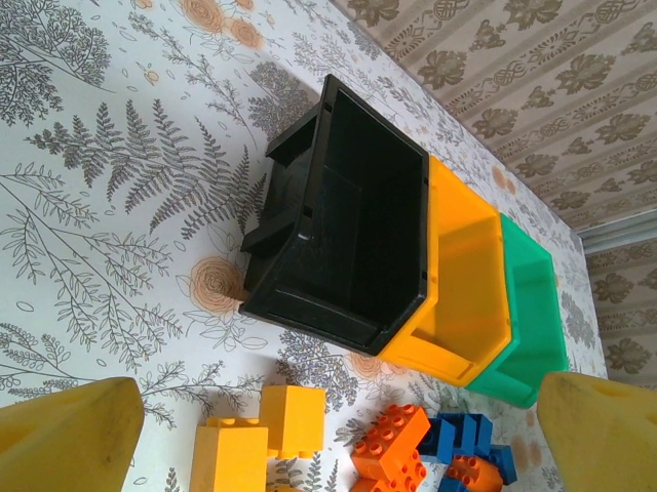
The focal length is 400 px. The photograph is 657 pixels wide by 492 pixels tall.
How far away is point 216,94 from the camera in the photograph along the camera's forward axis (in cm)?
32.2

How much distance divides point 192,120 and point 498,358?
33.3 cm

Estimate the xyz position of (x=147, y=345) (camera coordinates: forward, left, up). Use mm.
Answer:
(235, 109, -59)

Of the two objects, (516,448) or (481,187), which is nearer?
(516,448)

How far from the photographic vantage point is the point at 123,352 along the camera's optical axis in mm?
226

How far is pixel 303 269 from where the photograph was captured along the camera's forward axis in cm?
32.7

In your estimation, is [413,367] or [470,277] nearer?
[413,367]

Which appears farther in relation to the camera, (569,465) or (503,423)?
(503,423)

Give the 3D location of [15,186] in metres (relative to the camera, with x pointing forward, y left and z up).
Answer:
(0.216, 0.172, 0.033)

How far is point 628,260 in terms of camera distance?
2.709 feet

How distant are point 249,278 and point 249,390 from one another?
7.6cm

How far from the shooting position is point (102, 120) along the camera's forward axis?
0.841 feet

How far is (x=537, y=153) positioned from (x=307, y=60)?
485 mm

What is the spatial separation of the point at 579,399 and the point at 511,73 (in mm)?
603

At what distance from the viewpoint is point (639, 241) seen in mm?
823

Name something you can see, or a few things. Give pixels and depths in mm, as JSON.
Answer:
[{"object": "black bin", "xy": [354, 231], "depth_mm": 379}, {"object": "red-orange brick", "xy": [390, 443], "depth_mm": 297}, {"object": "blue brick", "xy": [462, 436], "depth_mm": 352}]

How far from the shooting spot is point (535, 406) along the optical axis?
51.5 centimetres

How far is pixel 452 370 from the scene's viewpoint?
0.359 m
